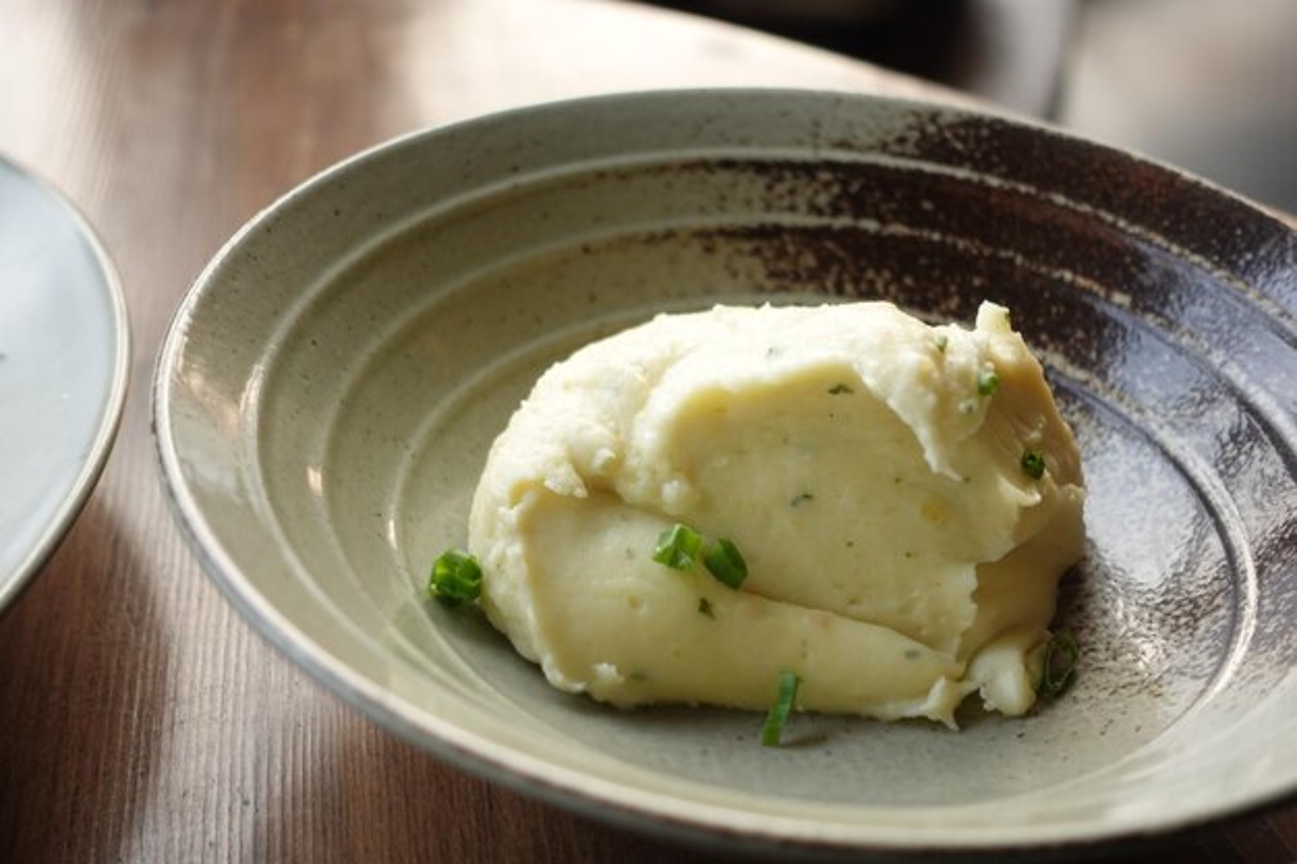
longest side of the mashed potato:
10.0 centimeters
